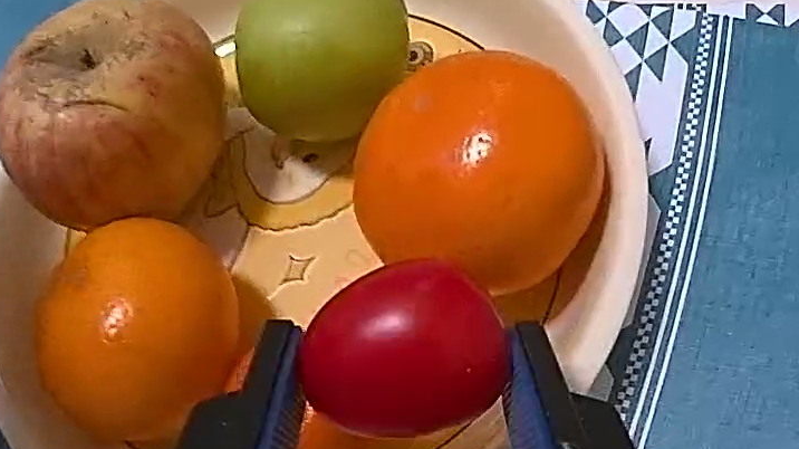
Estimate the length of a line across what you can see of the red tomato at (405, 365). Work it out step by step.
Actual size ≈ 2.8 cm
Endpoints: (386, 264), (418, 435)
Apparent size = √((418 − 386)² + (435 − 264)²) = 174 px
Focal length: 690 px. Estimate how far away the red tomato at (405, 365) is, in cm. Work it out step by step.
Distance from the camera = focal length × actual size / apparent size = 690 × 2.8 / 174 = 11.1 cm
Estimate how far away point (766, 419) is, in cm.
14.4
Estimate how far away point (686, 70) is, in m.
0.198
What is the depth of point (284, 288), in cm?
19.3
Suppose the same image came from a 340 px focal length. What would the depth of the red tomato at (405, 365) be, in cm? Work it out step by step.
Distance from the camera = focal length × actual size / apparent size = 340 × 2.8 / 174 = 5.5 cm
